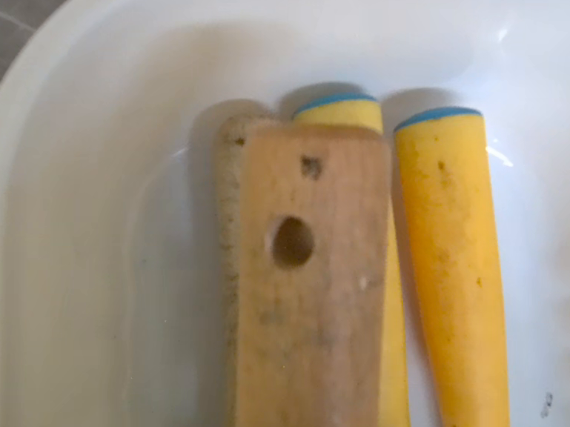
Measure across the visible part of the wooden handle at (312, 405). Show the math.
Real span ~ 2.2 cm
Edges: (236, 402), (377, 408)
Span in pixels = sqrt((377 - 236)**2 + (408 - 402)**2) = 141 px
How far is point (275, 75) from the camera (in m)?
0.127
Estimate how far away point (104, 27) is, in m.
0.084
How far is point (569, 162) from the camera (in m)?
0.150
